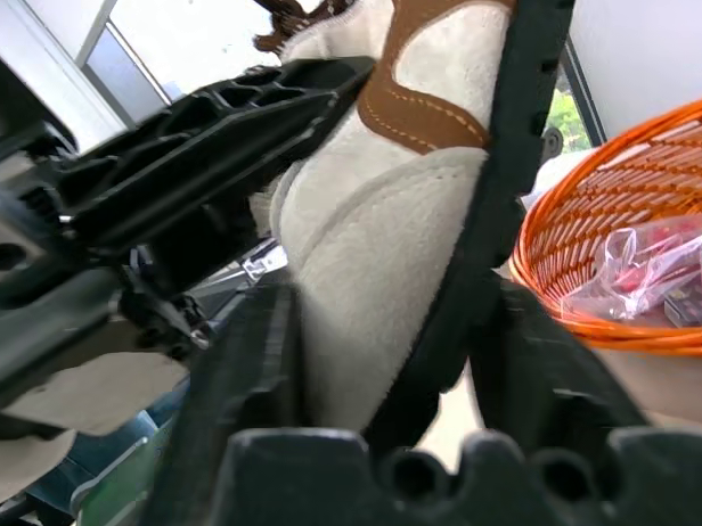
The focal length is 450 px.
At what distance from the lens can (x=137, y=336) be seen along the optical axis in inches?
3.66

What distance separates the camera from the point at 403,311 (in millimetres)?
70

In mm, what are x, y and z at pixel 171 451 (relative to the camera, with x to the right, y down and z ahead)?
(-27, 28, 67)

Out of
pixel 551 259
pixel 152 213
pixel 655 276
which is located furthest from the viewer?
pixel 551 259

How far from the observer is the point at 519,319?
7.5 cm

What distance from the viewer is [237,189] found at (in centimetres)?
9.1

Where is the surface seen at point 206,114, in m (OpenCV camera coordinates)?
(-0.032, -0.033, 0.099)

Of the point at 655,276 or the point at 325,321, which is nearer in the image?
the point at 325,321

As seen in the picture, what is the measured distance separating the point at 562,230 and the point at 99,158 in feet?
1.201

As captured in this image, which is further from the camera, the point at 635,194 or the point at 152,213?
the point at 635,194

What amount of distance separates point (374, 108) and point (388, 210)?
0.024 metres

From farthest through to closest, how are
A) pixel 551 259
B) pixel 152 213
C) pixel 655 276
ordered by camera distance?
pixel 551 259
pixel 655 276
pixel 152 213

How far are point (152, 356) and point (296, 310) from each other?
0.040 m

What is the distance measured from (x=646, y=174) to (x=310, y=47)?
370 millimetres

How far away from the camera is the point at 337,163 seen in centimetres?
8.4

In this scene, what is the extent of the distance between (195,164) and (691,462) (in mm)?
92

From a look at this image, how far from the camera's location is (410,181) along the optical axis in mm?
71

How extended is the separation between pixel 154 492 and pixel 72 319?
0.042m

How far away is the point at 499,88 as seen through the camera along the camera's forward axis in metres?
0.073

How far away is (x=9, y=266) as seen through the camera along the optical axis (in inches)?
3.36

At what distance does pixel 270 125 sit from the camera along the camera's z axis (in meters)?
0.095

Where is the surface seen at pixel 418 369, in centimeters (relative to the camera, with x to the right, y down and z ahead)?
(1.1, 1.7, 7.1)

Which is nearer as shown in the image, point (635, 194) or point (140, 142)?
point (140, 142)
